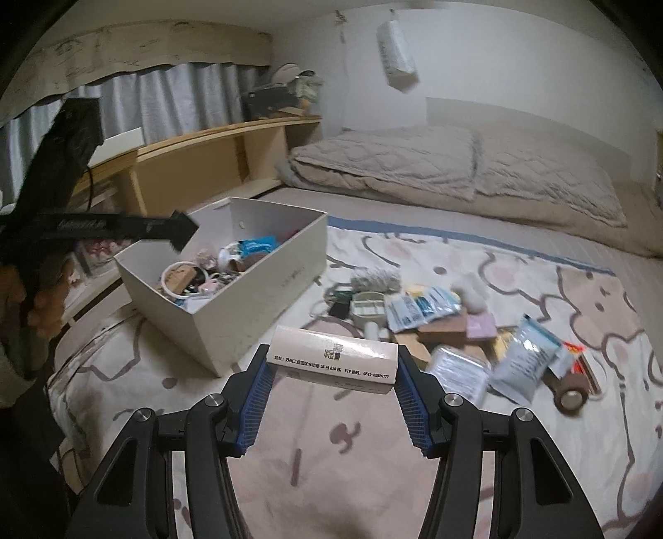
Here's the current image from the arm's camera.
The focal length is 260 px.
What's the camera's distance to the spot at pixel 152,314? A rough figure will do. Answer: approximately 12 in
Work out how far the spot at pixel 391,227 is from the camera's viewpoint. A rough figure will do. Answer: approximately 24 in
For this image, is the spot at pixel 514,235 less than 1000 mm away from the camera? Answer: yes
